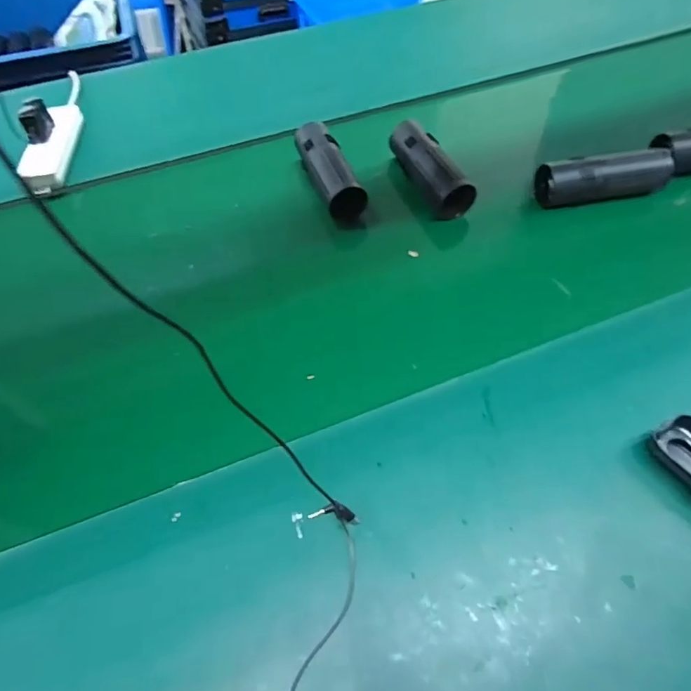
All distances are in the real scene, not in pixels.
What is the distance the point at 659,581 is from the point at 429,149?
1.828ft

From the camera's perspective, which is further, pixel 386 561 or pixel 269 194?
pixel 269 194

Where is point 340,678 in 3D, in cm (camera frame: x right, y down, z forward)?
(-0.4, 24.9, 35.8)

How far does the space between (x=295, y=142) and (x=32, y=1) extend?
3.759ft

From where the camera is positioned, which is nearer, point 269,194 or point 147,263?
point 147,263

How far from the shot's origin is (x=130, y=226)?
63.4 centimetres

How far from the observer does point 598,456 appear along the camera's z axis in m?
0.439

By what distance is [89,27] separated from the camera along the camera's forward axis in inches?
52.58

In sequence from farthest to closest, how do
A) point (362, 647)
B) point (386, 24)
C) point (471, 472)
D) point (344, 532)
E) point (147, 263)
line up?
point (386, 24) > point (147, 263) > point (471, 472) > point (344, 532) > point (362, 647)

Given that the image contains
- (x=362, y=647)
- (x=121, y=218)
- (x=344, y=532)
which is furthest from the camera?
(x=121, y=218)

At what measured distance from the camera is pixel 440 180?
637 millimetres

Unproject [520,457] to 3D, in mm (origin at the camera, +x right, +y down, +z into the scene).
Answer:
(165, 106, 453)

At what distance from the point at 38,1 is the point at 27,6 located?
0.119 ft

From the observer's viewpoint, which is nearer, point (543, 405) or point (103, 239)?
point (543, 405)

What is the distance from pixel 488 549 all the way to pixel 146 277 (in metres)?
0.463

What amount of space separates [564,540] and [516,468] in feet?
0.230

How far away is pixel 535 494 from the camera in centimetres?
43.1

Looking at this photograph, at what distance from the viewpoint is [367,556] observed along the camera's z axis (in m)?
0.397

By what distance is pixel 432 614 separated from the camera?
37.9 centimetres

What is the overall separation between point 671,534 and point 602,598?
86 mm

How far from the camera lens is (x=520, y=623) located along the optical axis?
1.225 ft

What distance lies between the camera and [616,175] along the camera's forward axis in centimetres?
62.9

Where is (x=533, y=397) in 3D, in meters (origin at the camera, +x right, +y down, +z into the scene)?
(0.193, 0.053, 0.493)
